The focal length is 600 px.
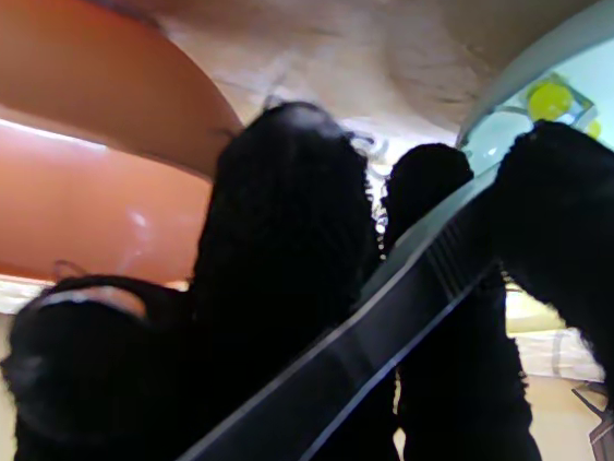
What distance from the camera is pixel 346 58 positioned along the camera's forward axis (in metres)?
0.12

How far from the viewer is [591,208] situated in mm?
73

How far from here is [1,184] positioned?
0.15m

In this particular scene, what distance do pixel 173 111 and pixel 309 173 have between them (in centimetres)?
2.3

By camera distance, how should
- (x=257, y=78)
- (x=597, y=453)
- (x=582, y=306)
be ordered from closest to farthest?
(x=582, y=306), (x=257, y=78), (x=597, y=453)

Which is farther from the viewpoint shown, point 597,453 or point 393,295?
point 597,453

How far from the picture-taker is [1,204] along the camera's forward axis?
151 millimetres

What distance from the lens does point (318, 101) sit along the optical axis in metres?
0.14

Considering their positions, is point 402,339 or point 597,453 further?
point 597,453

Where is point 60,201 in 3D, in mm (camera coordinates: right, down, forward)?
(-60, -7, 154)

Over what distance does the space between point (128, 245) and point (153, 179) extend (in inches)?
0.75

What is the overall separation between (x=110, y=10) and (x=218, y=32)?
0.02m

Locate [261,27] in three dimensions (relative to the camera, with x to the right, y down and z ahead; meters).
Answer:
(-0.009, -0.040, 0.117)

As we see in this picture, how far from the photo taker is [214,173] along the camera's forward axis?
0.09m

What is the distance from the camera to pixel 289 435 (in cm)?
7.2

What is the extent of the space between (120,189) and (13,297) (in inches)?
10.28

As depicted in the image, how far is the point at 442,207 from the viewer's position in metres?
0.10

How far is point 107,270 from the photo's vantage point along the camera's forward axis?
158 millimetres

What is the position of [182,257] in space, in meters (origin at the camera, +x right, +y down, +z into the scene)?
(-0.030, 0.007, 0.150)

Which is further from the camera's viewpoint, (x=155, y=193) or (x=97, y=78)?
(x=155, y=193)

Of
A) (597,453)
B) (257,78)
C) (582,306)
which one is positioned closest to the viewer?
(582,306)

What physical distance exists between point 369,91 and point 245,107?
0.03 m
